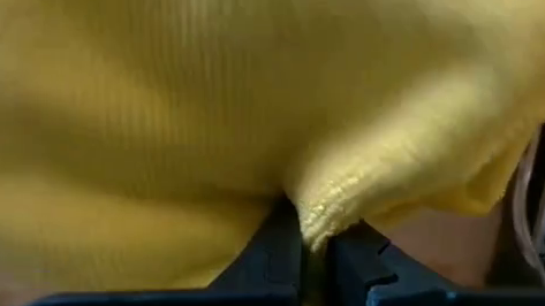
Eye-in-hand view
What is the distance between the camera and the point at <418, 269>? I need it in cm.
6.4cm.

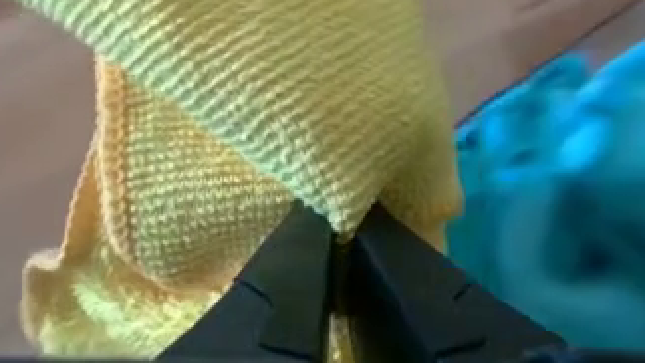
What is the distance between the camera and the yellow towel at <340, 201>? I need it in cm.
9.7cm.

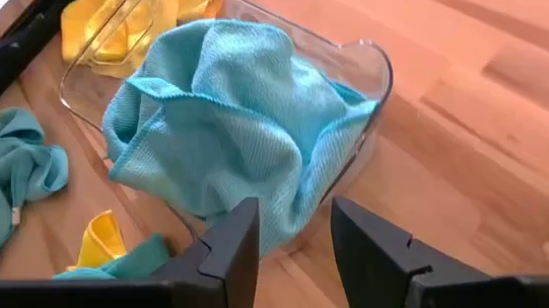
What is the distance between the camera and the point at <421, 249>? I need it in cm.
6.9cm.

